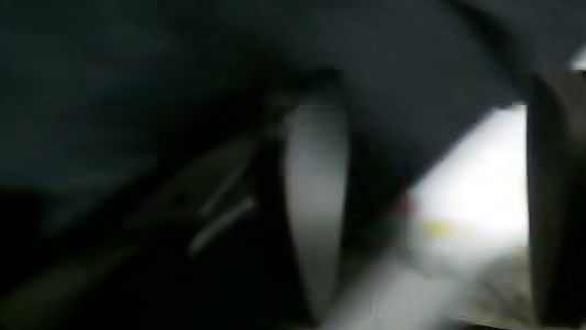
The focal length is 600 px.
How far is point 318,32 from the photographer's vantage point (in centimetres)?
17.3

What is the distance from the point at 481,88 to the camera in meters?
0.178

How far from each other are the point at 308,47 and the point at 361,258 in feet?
0.198

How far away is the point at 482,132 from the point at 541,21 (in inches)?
1.94

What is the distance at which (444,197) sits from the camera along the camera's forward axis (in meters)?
0.170

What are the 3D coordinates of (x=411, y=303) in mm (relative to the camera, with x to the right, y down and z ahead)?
(33, 38, 164)

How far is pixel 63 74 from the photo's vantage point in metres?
0.160

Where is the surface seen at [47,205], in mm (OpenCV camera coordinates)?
(-54, 9, 156)

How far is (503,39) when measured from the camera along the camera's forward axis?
184 millimetres

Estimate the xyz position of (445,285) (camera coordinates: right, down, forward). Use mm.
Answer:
(43, 34, 167)

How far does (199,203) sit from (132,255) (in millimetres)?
12

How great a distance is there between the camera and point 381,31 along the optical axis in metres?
0.176

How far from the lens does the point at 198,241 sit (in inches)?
3.15

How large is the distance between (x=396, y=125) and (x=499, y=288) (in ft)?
0.189

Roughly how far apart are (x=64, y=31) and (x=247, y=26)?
0.042m

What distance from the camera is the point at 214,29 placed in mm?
168

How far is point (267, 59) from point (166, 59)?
25 millimetres

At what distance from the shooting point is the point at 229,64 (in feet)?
0.552
